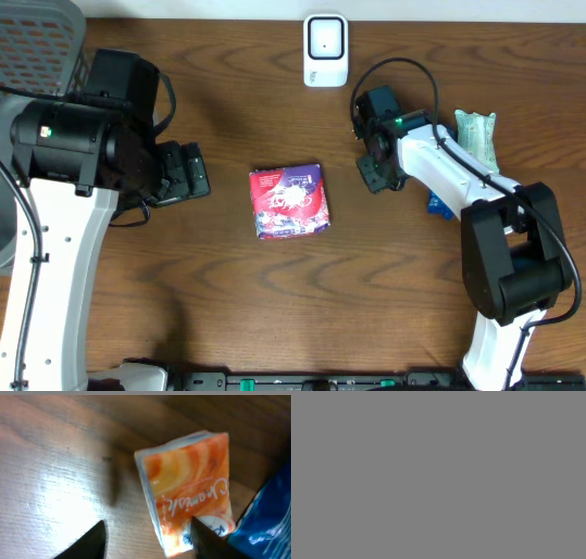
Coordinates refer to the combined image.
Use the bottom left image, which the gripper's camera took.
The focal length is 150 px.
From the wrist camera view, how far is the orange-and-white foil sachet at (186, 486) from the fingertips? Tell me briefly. Around 39 mm to the orange-and-white foil sachet at (186, 486).
